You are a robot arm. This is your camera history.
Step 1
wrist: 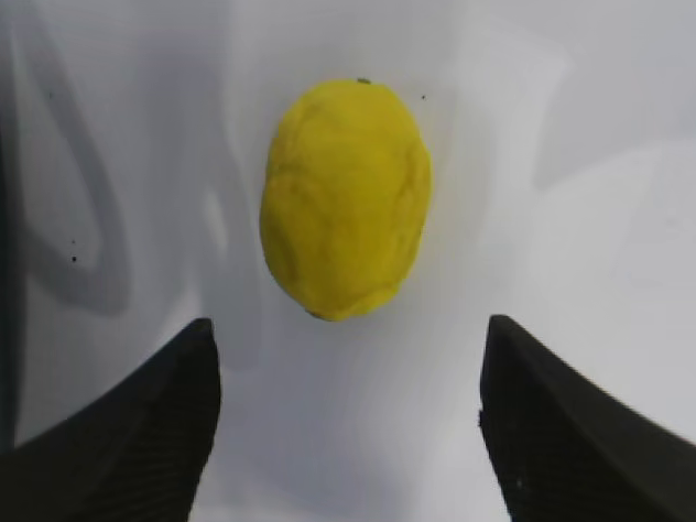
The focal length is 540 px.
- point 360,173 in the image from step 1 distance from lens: 0.139 metres
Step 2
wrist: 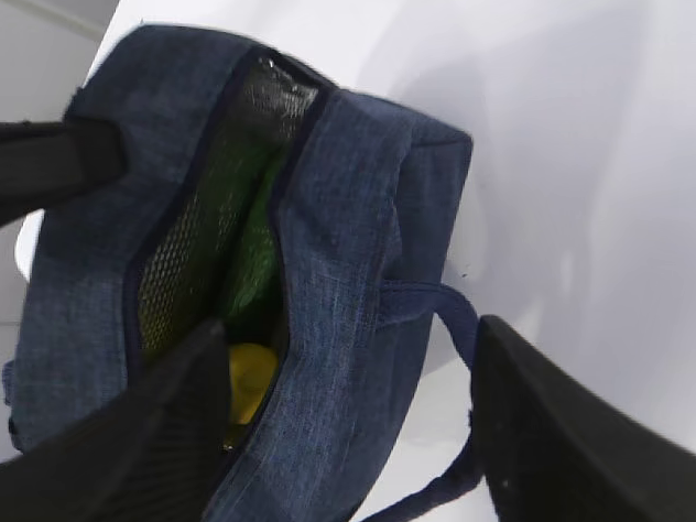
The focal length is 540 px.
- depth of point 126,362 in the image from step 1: 0.223 metres
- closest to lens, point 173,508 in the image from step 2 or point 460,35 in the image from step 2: point 173,508 in the image from step 2
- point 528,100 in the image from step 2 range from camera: 0.363 metres
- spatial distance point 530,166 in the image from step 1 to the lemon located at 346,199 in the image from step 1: 0.064 metres
